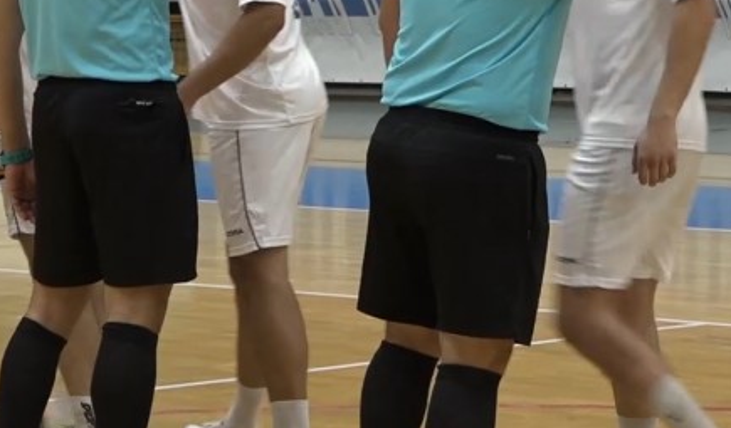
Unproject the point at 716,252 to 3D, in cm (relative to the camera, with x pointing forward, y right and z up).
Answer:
(1256, 193, -21)

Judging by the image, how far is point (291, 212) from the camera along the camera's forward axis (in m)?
6.80

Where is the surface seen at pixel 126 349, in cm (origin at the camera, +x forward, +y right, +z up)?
(581, -61, -35)

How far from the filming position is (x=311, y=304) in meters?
10.9

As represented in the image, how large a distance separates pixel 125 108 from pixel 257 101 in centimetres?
104

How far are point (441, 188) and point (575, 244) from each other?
71 cm

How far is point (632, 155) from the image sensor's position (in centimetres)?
603

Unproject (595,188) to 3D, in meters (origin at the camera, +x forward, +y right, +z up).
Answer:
(6.07, 0.61, 0.07)

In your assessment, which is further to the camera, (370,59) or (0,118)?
(370,59)

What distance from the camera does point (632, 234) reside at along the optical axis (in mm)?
6054

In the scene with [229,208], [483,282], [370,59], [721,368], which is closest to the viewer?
[483,282]

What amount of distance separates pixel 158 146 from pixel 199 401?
2741 millimetres

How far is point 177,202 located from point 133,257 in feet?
0.61

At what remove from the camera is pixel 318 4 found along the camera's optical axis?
70.0 feet

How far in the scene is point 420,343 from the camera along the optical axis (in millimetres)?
5751

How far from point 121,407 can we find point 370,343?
13.4 ft

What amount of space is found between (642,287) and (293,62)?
1.39m

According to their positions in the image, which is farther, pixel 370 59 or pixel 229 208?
pixel 370 59

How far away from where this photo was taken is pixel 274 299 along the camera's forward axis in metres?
6.76

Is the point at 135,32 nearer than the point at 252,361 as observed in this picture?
Yes

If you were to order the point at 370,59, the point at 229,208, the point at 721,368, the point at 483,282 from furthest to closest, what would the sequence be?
the point at 370,59, the point at 721,368, the point at 229,208, the point at 483,282

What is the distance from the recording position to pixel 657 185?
604 centimetres

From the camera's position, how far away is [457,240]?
18.1 feet
